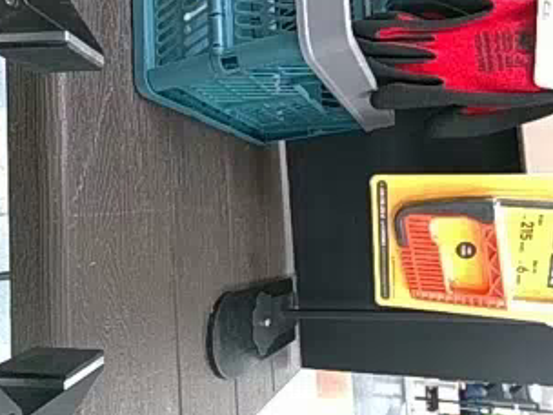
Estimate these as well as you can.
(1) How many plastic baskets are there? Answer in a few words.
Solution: Just one basket
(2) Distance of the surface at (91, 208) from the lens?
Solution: About 8.8 inches.
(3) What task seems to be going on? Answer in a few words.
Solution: Handling shop items
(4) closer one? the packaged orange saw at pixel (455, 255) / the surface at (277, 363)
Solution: The packaged orange saw at pixel (455, 255).
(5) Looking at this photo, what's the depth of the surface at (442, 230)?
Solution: About 11.1 inches.
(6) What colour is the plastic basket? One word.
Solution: Teal
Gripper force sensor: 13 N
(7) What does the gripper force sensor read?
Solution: The gripper force sensor reads 13 N.
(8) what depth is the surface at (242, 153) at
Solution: About 16.1 inches.
